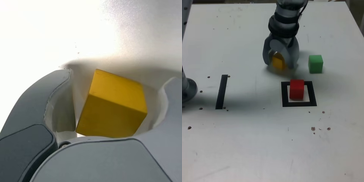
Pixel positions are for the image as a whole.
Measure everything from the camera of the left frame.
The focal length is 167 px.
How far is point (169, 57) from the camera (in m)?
0.122
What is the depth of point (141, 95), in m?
0.123
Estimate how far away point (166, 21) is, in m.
0.110
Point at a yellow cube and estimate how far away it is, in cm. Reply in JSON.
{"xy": [113, 105], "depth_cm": 10.9}
